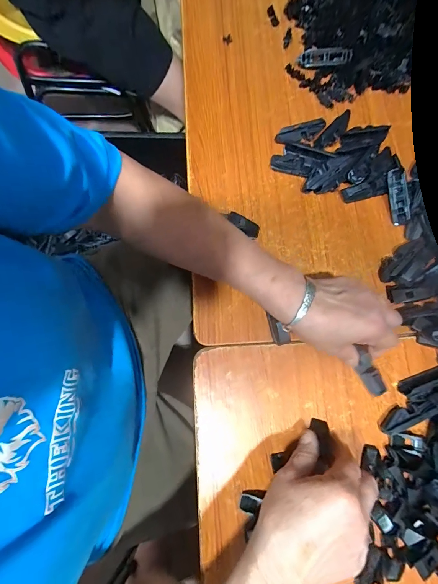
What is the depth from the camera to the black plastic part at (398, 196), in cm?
39.2
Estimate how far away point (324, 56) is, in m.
0.438
